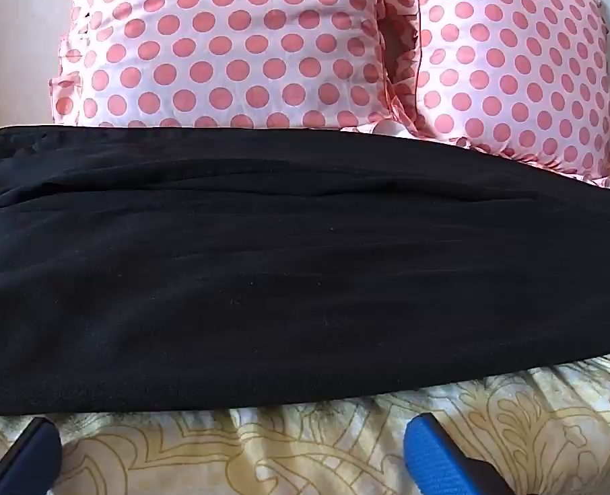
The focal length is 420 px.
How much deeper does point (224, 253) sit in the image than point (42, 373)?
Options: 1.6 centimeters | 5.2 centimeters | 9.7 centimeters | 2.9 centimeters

9.7 centimeters

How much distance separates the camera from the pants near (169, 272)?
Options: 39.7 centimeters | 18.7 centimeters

18.7 centimeters

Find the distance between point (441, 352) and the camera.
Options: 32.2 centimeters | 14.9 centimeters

14.9 centimeters

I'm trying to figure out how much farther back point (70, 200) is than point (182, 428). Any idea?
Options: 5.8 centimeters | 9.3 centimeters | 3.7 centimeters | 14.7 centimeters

14.7 centimeters

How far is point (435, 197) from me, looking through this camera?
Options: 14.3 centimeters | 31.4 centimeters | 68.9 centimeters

31.4 centimeters

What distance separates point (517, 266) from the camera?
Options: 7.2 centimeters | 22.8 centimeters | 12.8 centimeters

22.8 centimeters

